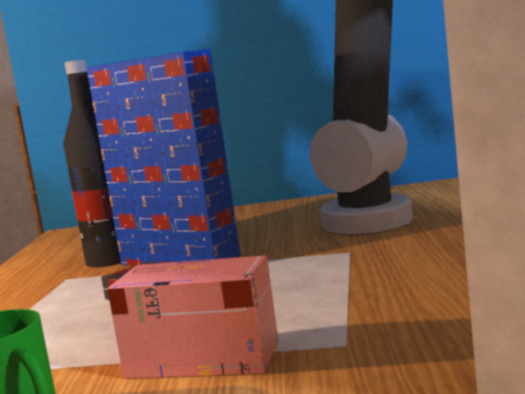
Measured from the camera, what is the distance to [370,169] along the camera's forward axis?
3.384 ft

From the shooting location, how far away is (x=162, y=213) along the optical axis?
1.002 m

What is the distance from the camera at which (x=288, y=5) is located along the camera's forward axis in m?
1.345

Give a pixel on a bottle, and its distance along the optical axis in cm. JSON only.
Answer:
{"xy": [89, 173], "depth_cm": 105.7}

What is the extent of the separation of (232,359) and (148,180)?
418mm

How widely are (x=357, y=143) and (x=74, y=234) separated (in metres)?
0.592

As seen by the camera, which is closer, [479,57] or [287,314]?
[479,57]

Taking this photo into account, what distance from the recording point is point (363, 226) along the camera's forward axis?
105.3cm

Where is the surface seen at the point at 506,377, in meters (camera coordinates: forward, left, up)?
(0.518, -0.172, -0.127)

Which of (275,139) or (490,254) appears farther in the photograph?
(275,139)

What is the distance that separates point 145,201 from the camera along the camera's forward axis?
3.335 feet

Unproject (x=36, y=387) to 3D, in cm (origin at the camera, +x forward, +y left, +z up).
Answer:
(55.0, 17.0, -14.2)

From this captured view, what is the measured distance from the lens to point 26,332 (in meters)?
0.582

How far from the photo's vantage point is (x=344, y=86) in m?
1.044

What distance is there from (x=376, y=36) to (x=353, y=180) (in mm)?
203

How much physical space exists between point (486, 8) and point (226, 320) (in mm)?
331

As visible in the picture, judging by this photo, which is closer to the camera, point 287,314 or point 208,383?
point 208,383

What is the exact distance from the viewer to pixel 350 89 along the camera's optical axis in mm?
1040
